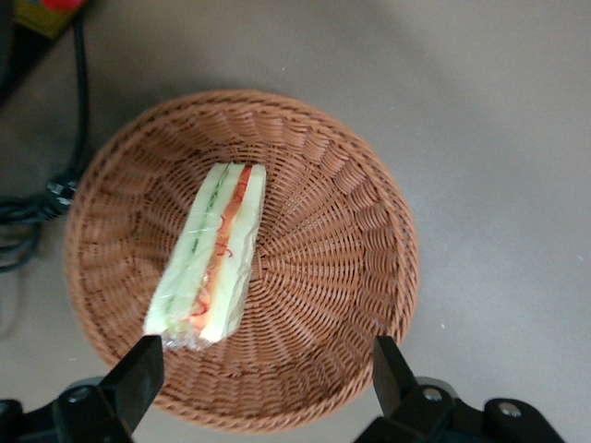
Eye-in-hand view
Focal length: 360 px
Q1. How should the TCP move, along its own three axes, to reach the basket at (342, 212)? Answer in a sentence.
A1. The fingertips will meet the basket at (342, 212) after a gripper-frame move of 0.052 m right, 0.038 m up and 0.165 m forward.

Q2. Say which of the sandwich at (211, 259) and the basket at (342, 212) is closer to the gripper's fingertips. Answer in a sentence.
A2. Comparing distances from the fingertips to the sandwich at (211, 259) and to the basket at (342, 212), the shorter one belongs to the sandwich.

